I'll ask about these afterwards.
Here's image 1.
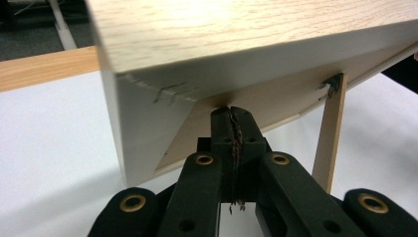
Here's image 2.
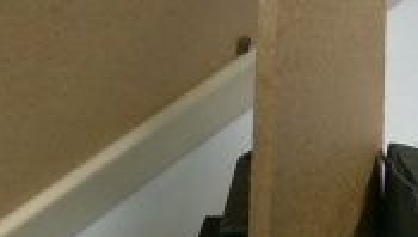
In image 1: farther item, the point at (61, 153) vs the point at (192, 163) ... the point at (61, 153)
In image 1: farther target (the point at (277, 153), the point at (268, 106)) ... the point at (268, 106)
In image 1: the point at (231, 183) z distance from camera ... 82 mm
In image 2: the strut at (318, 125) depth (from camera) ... 77 mm
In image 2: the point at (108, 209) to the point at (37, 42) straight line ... 66 mm
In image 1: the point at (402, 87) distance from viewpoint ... 419 mm
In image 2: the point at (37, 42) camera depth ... 127 mm
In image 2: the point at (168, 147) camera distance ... 174 mm
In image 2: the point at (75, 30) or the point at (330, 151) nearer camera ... the point at (330, 151)
